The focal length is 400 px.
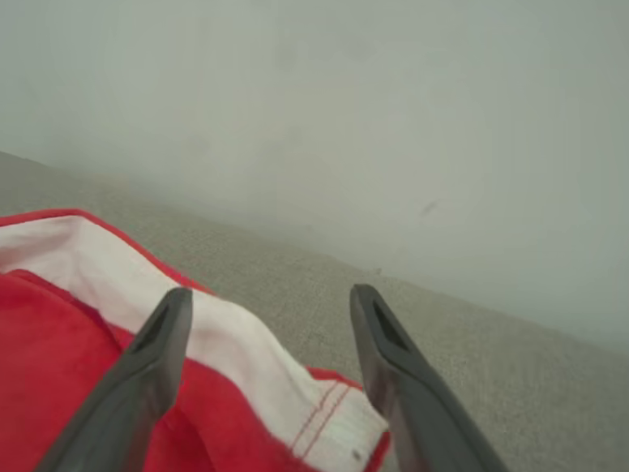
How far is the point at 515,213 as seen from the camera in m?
0.369

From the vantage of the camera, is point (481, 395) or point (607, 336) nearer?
point (481, 395)

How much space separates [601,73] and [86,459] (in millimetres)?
383

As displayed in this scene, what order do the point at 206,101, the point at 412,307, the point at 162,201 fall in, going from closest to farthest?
the point at 412,307 → the point at 206,101 → the point at 162,201

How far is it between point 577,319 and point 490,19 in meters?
0.270

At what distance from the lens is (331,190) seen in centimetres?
42.7

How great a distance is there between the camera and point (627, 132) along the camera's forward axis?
318 millimetres

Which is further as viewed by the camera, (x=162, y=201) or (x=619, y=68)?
(x=162, y=201)

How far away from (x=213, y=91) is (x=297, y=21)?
113 mm

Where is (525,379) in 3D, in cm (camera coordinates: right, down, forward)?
(11.2, 7.7, 21.1)

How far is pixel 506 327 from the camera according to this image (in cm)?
25.3

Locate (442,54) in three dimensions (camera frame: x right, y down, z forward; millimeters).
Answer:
(102, -144, 347)

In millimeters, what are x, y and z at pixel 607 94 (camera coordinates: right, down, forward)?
(212, -102, 315)

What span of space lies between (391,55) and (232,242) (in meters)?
0.211

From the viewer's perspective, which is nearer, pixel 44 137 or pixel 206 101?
pixel 206 101

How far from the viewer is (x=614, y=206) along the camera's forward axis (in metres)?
0.337

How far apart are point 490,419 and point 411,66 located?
0.939 feet

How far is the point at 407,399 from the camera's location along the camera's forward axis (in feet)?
0.245

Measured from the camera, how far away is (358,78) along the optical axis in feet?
1.240

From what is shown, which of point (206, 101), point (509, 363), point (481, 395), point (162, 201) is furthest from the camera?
point (162, 201)

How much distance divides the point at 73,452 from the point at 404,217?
1.239 ft

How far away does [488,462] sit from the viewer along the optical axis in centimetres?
6.1

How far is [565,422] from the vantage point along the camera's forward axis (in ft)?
0.619
